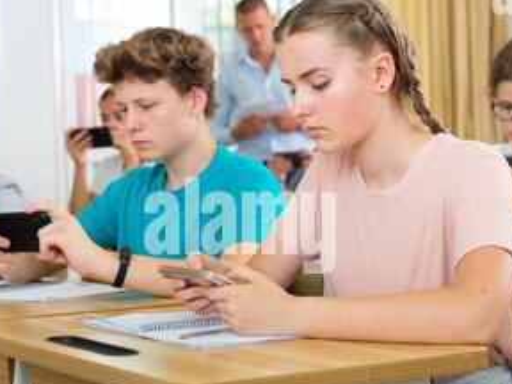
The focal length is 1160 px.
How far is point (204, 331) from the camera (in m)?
1.660
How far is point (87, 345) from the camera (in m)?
1.525
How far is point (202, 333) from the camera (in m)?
1.618
